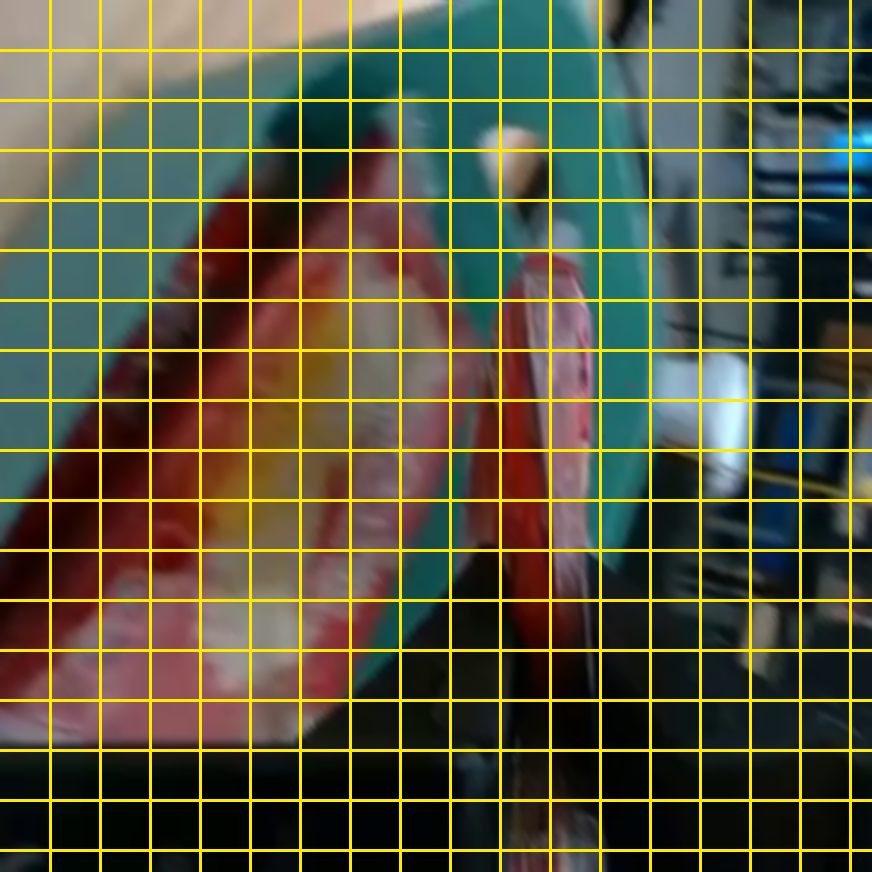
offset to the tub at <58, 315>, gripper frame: 9.0 centimetres to the left; 2.5 centimetres up; 5.5 centimetres forward.
